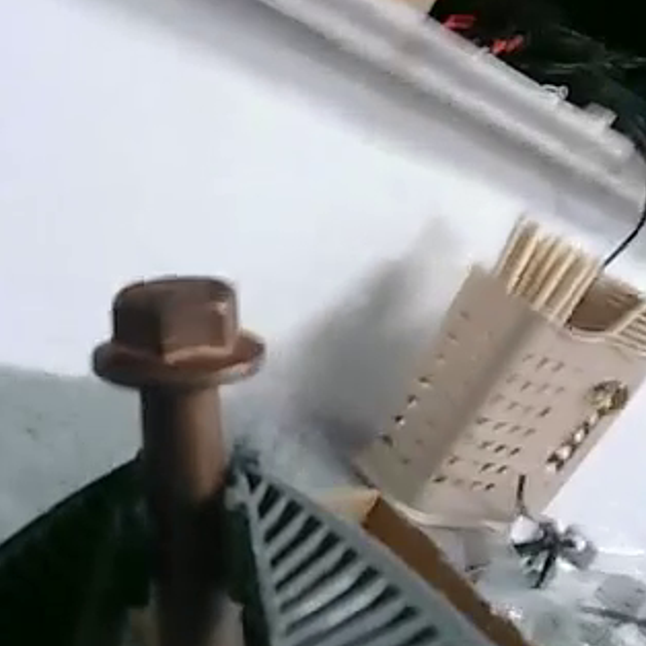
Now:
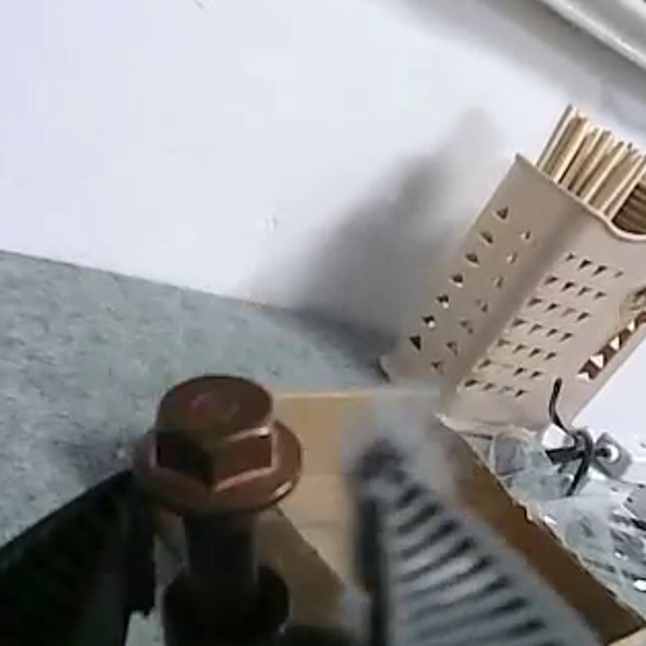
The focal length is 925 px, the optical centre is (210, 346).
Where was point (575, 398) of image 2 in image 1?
[542, 490]
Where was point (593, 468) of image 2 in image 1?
[561, 558]
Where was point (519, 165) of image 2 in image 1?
[476, 273]
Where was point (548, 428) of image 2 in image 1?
[517, 521]
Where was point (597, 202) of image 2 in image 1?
[552, 304]
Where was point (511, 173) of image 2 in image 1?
[469, 280]
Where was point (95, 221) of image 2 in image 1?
[79, 331]
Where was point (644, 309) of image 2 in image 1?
[604, 403]
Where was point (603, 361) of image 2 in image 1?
[568, 453]
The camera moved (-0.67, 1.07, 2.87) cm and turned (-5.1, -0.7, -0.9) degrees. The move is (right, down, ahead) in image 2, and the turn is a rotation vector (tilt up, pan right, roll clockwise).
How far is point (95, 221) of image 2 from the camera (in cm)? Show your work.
Same point in image 1: (79, 331)
Lens distortion: small
Corrected for the turn = (79, 331) rotated by (5.1, 0.7, 0.9) degrees = (91, 246)
Disparity in y = 246 - 221 = 25 px
Pixels from centre = 246 - 346 = -100 px
Depth = (focal length * move down - pixels from centre * move ahead) / disparity = (925 * 1.07 - (-100) * 2.87) / 25 = (989.75 - (-287)) / 25 = 1276.75 / 25 = 51.1 cm
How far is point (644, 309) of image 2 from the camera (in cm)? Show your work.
Same point in image 1: (604, 403)
Lens distortion: small
Corrected for the turn = (604, 403) rotated by (5.1, 0.7, 0.9) degrees = (616, 327)
Disparity in x = 616 - 644 = -28 px
Pixels from centre = 616 - 210 = 406 px
Depth = (focal length * move right - pixels from centre * move ahead) / disparity = (925 * (-0.67) - 406 * 2.87) / (-28) = (-619.75 - 1165.22) / (-28) = -1784.97 / (-28) = 63.7 cm
